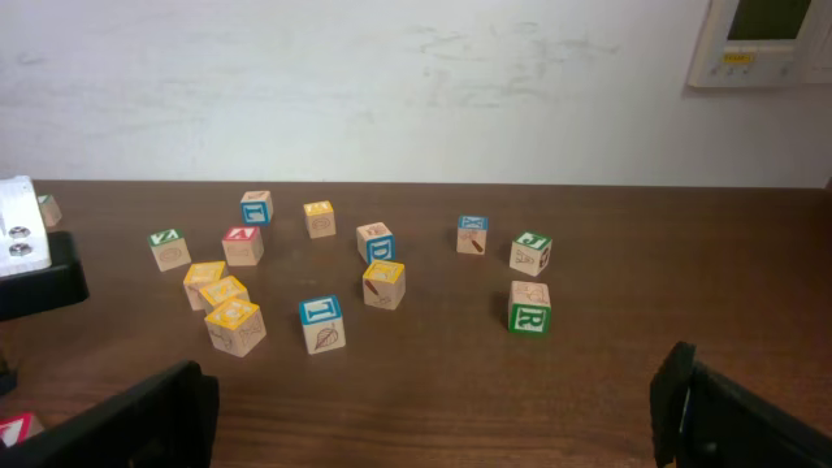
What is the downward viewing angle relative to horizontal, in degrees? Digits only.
30

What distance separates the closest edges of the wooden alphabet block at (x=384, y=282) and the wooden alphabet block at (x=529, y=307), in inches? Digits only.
3.7

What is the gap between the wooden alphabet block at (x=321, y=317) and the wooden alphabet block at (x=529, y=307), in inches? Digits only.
5.2

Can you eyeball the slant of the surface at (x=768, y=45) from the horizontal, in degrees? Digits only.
90

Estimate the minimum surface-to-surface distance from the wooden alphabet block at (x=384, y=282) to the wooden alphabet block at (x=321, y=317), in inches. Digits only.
1.5

